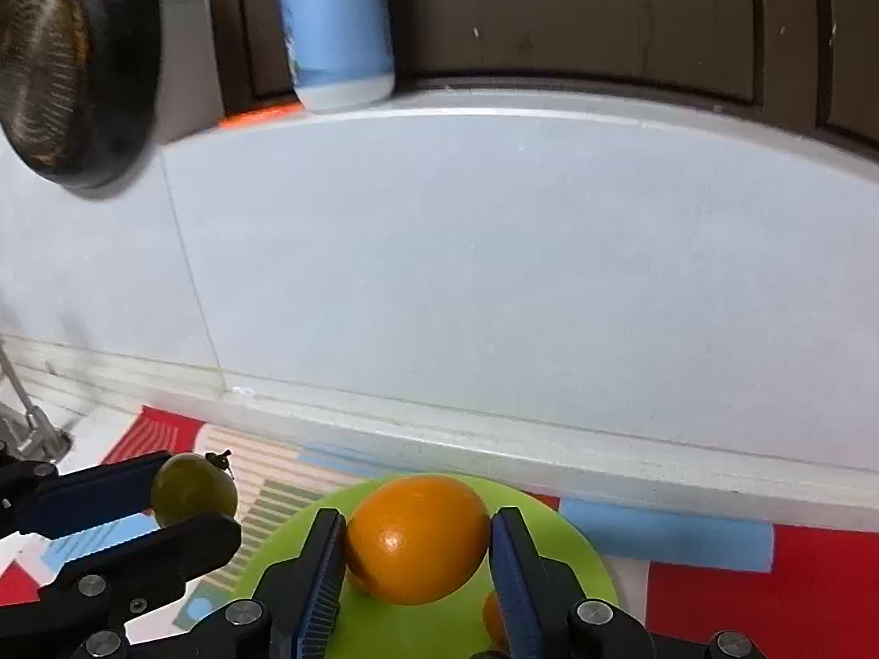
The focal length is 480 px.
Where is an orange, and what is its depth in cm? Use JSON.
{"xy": [417, 539], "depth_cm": 10.5}
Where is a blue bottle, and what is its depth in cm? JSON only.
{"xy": [337, 1], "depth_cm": 18.8}
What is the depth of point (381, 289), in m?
0.278
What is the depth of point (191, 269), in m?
0.318
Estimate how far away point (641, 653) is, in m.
0.062
